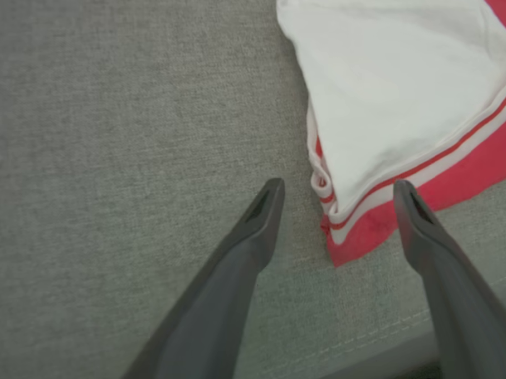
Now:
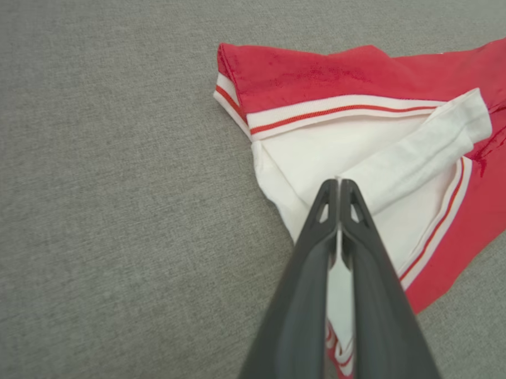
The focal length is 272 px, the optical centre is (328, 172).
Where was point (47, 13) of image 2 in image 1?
out of view
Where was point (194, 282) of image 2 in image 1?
[183, 12]
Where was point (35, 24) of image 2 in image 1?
out of view
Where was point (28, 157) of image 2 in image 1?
out of view
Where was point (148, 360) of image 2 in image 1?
[122, 60]
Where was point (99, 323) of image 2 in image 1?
[84, 19]
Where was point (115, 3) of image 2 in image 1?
out of view
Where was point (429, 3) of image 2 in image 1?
out of view
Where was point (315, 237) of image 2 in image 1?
on the gripper
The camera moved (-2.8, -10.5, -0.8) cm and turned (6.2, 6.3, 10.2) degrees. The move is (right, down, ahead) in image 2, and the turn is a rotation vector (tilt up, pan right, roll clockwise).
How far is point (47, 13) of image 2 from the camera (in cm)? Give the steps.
Match in image 1: out of view, so can't triangulate
Depth ≈ 18.6 cm
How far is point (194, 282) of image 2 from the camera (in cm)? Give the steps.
Match in image 1: (183, 12)
Lens distortion: small
Corrected for the turn = (183, 12) rotated by (-6.2, -6.3, -10.2) degrees = (126, 70)
Disparity in y = 70 - 282 = -212 px
Pixels from centre = 70 - 172 = -102 px
Depth = (focal length · move down - pixels from centre · move ahead) / disparity = (272 · (-10.5) - (-102) · (-0.8)) / (-212) = (-2856 - 81.6) / (-212) = -2937.6 / (-212) = 13.9 cm
